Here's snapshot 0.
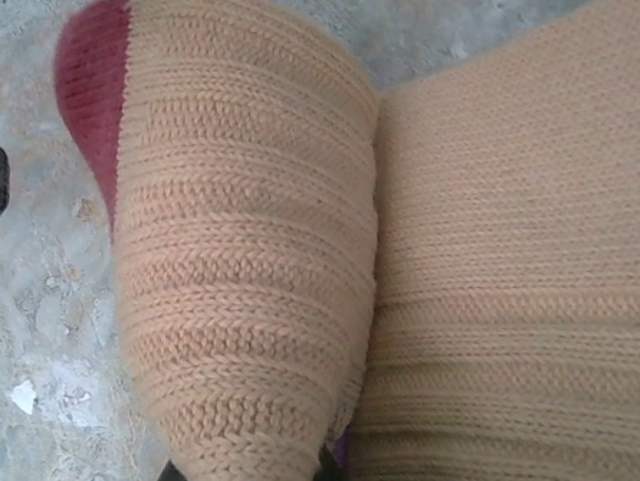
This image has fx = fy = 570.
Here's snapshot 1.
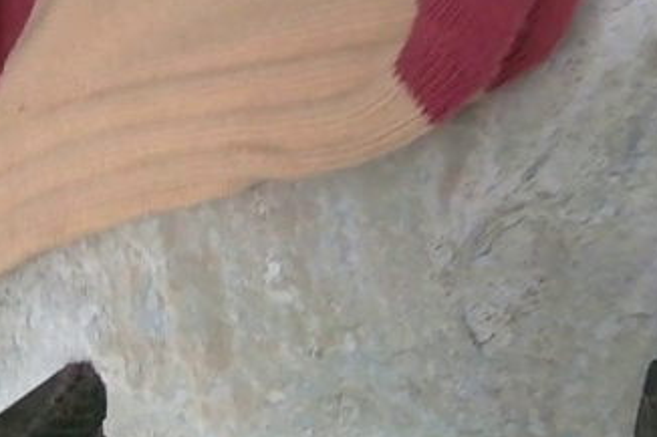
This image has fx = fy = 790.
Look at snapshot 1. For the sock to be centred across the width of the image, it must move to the right.
